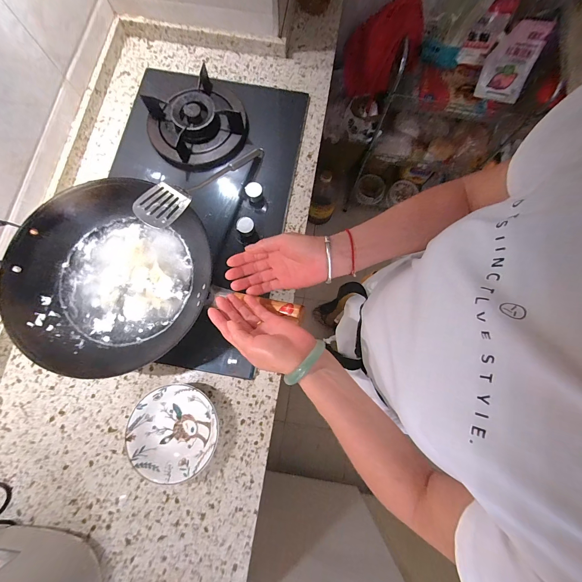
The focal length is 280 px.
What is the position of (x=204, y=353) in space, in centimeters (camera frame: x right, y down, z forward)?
(-18.9, 13.7, 61.6)

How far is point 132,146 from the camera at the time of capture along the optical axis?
0.825m

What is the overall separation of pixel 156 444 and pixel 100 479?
13.0 centimetres

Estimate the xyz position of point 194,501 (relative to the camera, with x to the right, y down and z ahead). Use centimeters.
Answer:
(-19.0, 41.4, 55.4)

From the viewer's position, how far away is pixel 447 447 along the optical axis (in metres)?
0.215

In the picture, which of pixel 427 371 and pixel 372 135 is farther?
pixel 372 135

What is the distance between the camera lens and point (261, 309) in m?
0.409

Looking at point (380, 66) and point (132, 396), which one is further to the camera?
point (380, 66)

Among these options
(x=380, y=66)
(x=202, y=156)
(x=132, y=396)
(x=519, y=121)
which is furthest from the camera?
(x=380, y=66)

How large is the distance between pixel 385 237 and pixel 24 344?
58.5cm

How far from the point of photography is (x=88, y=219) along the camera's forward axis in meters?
0.541

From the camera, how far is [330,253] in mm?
370

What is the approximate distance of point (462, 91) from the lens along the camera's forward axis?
922 millimetres

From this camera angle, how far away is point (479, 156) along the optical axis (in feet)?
3.510

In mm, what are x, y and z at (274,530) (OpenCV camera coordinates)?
(-44, 654, 769)

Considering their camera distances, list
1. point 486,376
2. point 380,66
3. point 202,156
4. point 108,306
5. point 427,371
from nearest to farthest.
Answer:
1. point 486,376
2. point 427,371
3. point 108,306
4. point 202,156
5. point 380,66

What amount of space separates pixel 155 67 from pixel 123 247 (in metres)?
0.558

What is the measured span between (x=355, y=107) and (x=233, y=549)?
129.9 centimetres

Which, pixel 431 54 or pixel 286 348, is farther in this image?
pixel 431 54

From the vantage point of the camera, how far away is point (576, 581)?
148 mm

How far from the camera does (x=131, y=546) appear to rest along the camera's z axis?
0.536 metres

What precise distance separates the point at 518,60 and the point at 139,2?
1.091 metres

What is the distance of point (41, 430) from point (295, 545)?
2.158 ft
